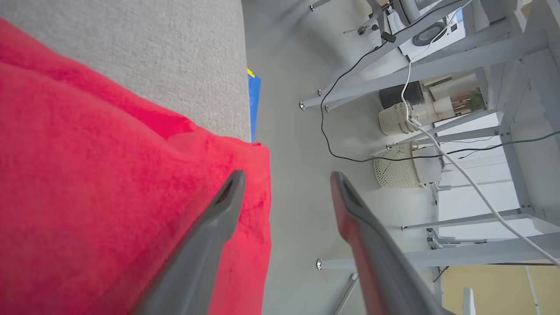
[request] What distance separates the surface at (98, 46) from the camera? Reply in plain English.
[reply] The distance from the camera to the surface at (98, 46) is 12.7 centimeters.
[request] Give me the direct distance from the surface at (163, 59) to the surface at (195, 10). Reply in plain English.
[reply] The surface at (195, 10) lies at a distance from the surface at (163, 59) of about 7.7 centimeters.
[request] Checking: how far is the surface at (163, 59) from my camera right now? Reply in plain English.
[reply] The surface at (163, 59) has a depth from the camera of 16.2 centimeters.
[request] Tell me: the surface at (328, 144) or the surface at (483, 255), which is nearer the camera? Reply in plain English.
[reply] Looking at the surface at (328, 144) and the surface at (483, 255), the camera sits closer to the surface at (483, 255).
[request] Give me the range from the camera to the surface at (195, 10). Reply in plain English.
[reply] The z-distance from the camera to the surface at (195, 10) is 20.0 centimeters.
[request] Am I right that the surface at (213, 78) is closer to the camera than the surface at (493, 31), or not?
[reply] Yes
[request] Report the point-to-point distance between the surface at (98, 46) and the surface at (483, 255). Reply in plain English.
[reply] The direct distance between the surface at (98, 46) and the surface at (483, 255) works out to 82.2 centimeters.
